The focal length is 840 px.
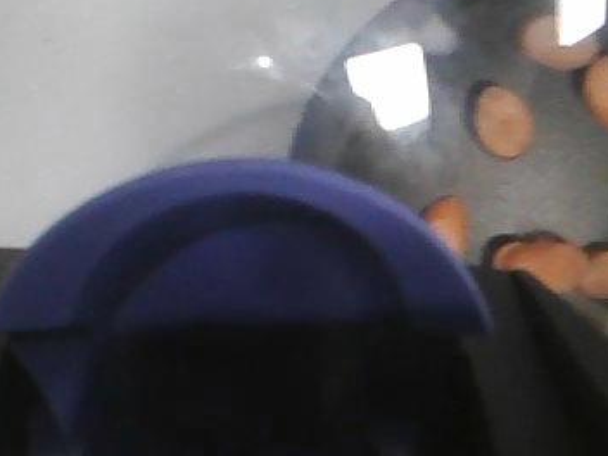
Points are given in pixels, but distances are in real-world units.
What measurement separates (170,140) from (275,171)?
201 mm

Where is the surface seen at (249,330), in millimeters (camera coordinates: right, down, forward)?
(-6, 11, 96)

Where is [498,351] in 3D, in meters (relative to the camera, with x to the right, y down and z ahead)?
(0.021, 0.013, 0.098)

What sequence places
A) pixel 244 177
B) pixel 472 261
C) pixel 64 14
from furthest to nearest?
pixel 472 261
pixel 64 14
pixel 244 177

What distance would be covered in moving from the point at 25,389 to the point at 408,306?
0.043 metres

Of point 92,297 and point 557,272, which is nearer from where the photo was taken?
point 92,297

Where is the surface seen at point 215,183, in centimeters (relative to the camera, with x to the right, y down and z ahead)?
(-0.9, -0.4, 8.4)

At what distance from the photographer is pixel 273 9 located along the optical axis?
275 millimetres

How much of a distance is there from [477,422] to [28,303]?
48 millimetres

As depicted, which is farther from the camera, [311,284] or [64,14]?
[64,14]

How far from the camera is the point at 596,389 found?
87 millimetres

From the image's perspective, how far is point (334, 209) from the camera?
0.088 meters

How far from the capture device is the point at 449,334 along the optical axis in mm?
97

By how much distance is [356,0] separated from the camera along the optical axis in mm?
279

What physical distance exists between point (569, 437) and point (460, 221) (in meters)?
0.201

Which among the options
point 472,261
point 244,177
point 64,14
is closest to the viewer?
point 244,177

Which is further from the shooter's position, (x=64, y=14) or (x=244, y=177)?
(x=64, y=14)

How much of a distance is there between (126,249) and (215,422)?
2.4 cm

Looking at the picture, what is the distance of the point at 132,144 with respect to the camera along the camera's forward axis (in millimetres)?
278

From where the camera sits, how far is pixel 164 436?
100 mm

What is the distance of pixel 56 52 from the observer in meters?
0.267

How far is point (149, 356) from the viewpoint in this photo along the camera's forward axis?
0.096 m
